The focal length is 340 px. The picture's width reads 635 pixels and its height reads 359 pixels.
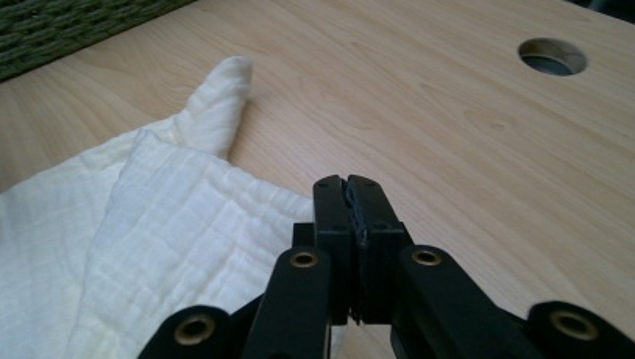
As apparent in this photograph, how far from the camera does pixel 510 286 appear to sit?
167 mm

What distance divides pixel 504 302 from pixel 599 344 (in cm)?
12.6

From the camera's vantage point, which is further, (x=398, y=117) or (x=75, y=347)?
(x=398, y=117)

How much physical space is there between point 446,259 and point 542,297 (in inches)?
5.21

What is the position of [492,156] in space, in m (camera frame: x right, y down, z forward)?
(0.110, -0.014, 0.213)

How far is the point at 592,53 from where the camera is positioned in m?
0.267

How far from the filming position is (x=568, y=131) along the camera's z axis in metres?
0.223

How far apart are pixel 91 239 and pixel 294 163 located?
4.94 inches

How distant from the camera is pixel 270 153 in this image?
0.732ft

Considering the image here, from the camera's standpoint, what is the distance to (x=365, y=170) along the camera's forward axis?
21.1cm

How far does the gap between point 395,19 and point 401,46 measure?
0.139 feet

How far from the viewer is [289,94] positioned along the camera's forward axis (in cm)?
25.7

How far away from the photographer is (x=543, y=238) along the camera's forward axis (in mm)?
181

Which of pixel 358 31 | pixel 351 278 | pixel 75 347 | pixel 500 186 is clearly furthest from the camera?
pixel 358 31

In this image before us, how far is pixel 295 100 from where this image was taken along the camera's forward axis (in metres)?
0.252

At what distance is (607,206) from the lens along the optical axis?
19.0 centimetres

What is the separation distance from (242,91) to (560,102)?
225 mm

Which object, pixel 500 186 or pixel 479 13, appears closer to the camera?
pixel 500 186

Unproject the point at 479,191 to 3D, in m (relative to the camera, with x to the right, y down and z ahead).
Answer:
(0.095, 0.007, 0.199)

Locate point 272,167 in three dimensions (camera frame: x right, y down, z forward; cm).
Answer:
(-2.9, -0.7, 21.6)

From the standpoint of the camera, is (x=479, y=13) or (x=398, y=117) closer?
(x=398, y=117)

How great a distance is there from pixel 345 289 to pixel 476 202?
0.146 m

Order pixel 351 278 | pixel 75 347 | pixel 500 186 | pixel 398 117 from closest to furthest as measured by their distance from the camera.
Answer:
pixel 351 278
pixel 75 347
pixel 500 186
pixel 398 117
